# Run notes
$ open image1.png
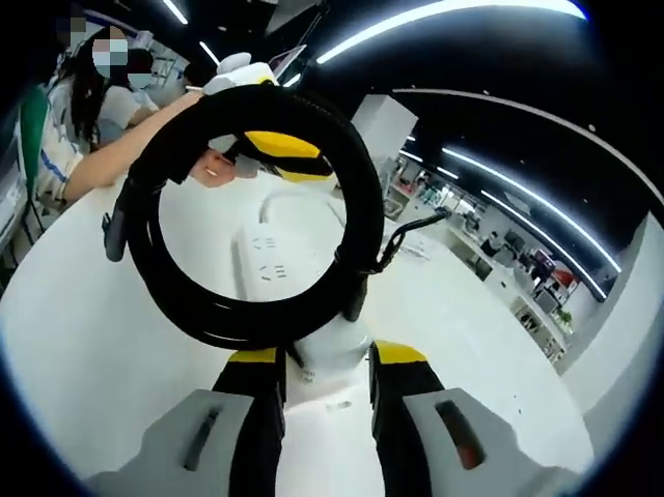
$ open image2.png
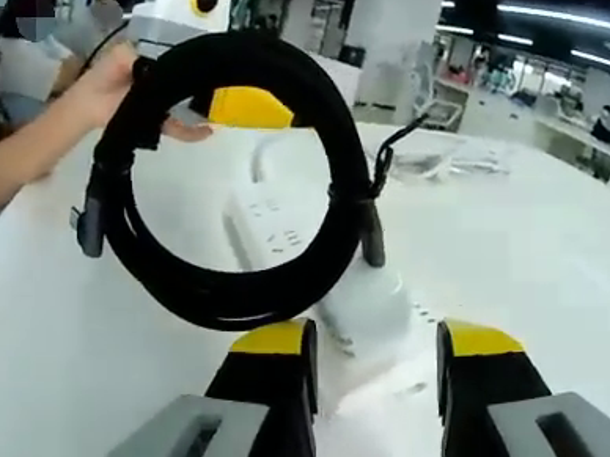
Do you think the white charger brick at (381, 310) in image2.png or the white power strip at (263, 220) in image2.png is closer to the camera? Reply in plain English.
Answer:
The nearer to the camera, of the white charger brick at (381, 310) in image2.png and the white power strip at (263, 220) in image2.png, is the white charger brick.
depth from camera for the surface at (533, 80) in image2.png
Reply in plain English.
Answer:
The surface at (533, 80) in image2.png lies at roughly 357.8 centimeters from the camera.
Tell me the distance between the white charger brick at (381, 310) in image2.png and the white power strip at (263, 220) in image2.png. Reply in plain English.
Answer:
The distance from the white charger brick at (381, 310) in image2.png to the white power strip at (263, 220) in image2.png is 14.2 centimeters.
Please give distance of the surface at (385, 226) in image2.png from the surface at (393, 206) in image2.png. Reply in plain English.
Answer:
The segment joining the surface at (385, 226) in image2.png and the surface at (393, 206) in image2.png has a length of 5.3 centimeters.
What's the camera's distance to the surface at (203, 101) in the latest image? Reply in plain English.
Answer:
From where the picture was taken, the surface at (203, 101) in the latest image is about 18.1 centimeters away.
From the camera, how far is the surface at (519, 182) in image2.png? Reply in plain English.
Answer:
The surface at (519, 182) in image2.png is at a depth of 51.3 centimeters.
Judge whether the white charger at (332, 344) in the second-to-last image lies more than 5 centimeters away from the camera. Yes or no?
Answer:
Yes
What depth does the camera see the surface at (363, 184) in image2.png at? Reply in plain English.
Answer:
The range from the camera to the surface at (363, 184) in image2.png is 9.9 centimeters.
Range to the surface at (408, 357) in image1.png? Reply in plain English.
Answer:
The image puts the surface at (408, 357) in image1.png at a depth of 8.6 centimeters.
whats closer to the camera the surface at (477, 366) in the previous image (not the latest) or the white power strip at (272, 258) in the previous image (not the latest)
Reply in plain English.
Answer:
Measured from the camera, the closer of the surface at (477, 366) in the previous image (not the latest) and the white power strip at (272, 258) in the previous image (not the latest) is the white power strip at (272, 258) in the previous image (not the latest).
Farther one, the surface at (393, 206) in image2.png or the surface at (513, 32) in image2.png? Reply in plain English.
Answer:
Measured from the camera, the farther of the surface at (393, 206) in image2.png and the surface at (513, 32) in image2.png is the surface at (513, 32) in image2.png.
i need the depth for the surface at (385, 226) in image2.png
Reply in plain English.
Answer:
The image puts the surface at (385, 226) in image2.png at a depth of 32.4 centimeters.
